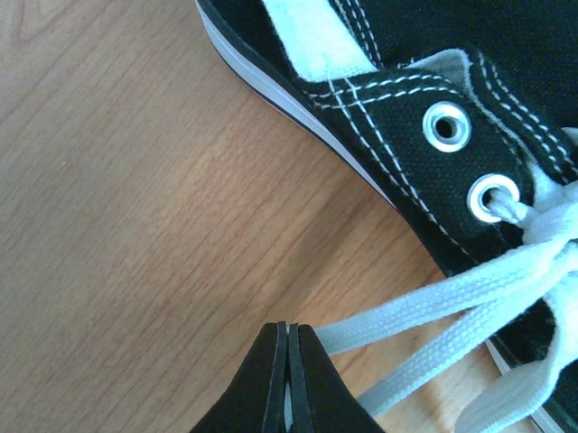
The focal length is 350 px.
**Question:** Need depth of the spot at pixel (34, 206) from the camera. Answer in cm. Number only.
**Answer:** 13.4

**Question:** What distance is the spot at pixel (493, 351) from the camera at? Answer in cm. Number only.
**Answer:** 10.1

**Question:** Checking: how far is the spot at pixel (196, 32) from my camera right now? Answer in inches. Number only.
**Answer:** 5.1

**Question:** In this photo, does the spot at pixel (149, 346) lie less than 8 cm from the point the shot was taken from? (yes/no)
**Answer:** no

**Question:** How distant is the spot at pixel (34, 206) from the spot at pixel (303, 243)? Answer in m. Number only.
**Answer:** 0.104

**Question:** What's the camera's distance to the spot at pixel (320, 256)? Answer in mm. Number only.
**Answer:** 117

